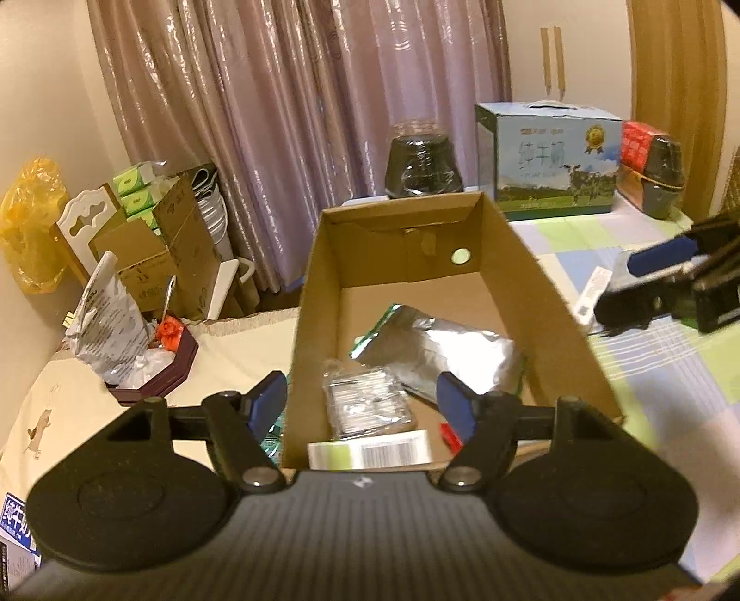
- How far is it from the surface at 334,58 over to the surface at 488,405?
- about 1.469m
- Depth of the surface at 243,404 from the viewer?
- about 0.098m
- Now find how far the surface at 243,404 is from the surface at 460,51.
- about 1.544m
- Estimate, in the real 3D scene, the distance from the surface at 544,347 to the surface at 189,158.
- about 1.668m
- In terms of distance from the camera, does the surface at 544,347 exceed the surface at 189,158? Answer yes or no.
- no
